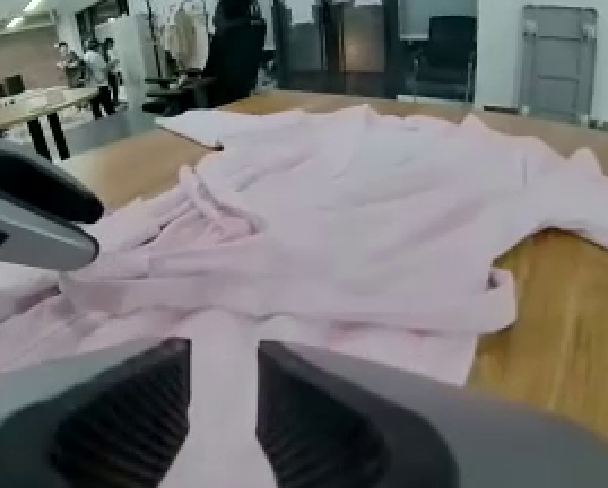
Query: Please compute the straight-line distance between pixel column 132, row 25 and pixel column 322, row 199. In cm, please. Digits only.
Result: 584.5
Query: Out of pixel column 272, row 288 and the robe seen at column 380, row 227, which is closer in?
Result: pixel column 272, row 288
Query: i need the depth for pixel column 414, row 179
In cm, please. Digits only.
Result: 41.4
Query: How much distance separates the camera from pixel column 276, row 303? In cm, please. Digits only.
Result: 24.9
